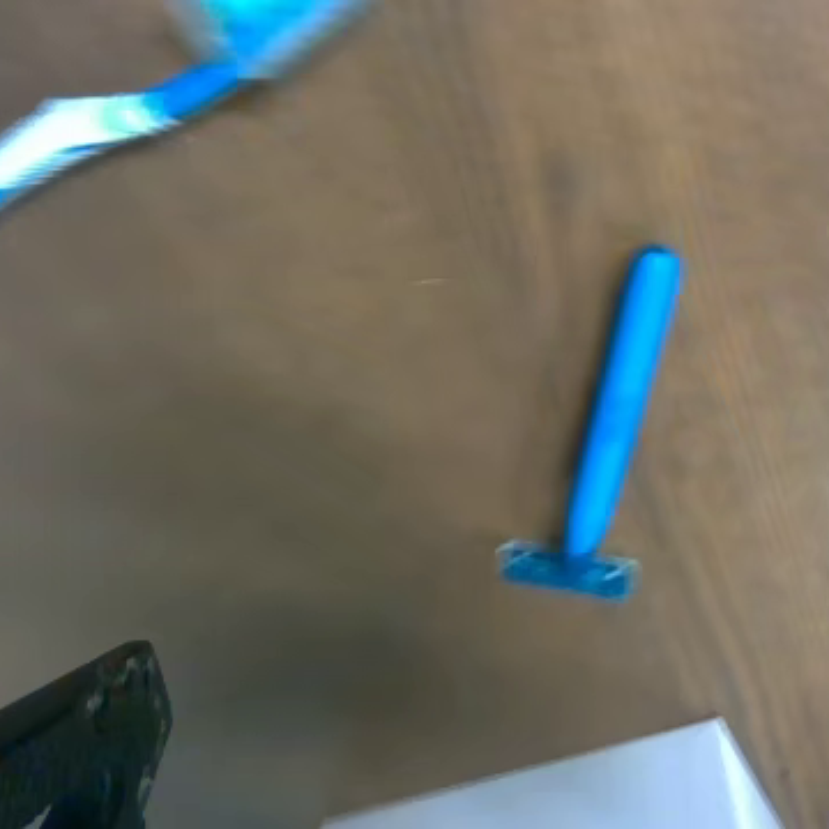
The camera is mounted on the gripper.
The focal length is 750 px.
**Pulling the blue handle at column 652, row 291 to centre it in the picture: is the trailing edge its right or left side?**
right

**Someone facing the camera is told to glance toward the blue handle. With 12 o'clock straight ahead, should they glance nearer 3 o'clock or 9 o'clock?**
9 o'clock

